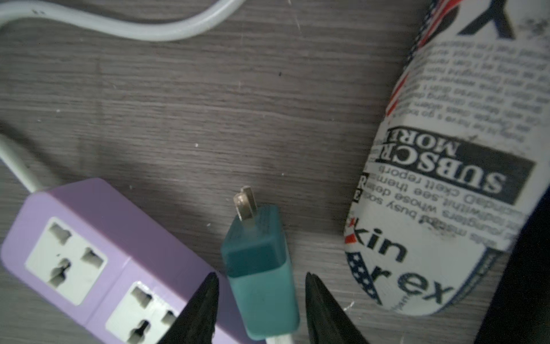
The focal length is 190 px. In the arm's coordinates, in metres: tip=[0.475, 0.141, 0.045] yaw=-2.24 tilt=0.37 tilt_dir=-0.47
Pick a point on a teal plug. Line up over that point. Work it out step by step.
Teal plug: pixel (261, 268)
Going straight down, the gripper lands at: (266, 283)
Offset right in the picture ≈ -0.001 m
Offset up in the picture ≈ 0.017 m
Picture right, in the arm's axes = (cos(yaw), sin(yaw)) = (cos(-2.24), sin(-2.24)) = (-0.620, -0.784)
Picture up, in the arm's axes = (-sin(yaw), cos(yaw)) = (0.784, -0.620)
Move = offset right × picture right + offset up × picture up = -0.001 × (-0.620, -0.784) + 0.017 × (0.784, -0.620) = (0.014, -0.010) m
Target = tip + move = (0.475, 0.141) + (0.014, -0.010) = (0.489, 0.131) m
Length of the move = √(0.014² + (-0.010)²) = 0.017 m
Lined up already (within 0.02 m)? 0.017 < 0.02, so yes
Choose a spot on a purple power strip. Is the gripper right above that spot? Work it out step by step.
Purple power strip: pixel (89, 253)
Going straight down, the gripper lands at: (266, 283)
Offset right in the picture ≈ -0.087 m
Offset up in the picture ≈ 0.014 m
Picture right, in the arm's axes = (cos(yaw), sin(yaw)) = (cos(-2.24), sin(-2.24)) = (-0.620, -0.784)
Picture up, in the arm's axes = (-sin(yaw), cos(yaw)) = (0.784, -0.620)
Move = offset right × picture right + offset up × picture up = -0.087 × (-0.620, -0.784) + 0.014 × (0.784, -0.620) = (0.065, 0.060) m
Target = tip + move = (0.475, 0.141) + (0.065, 0.060) = (0.540, 0.201) m
Length of the move = √(0.065² + 0.060²) = 0.088 m
Lined up (within 0.02 m)? 0.088 ≥ 0.02, so no
